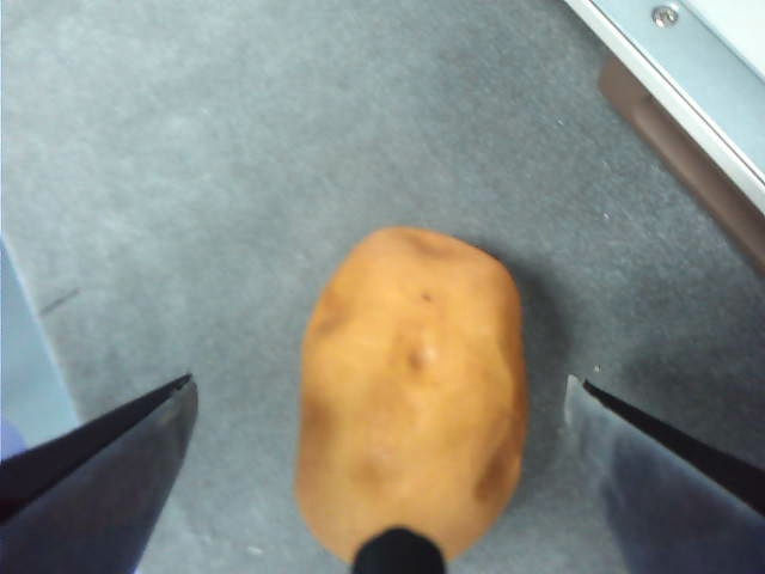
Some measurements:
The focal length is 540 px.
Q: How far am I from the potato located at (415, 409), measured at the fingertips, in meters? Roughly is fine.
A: About 0.01 m
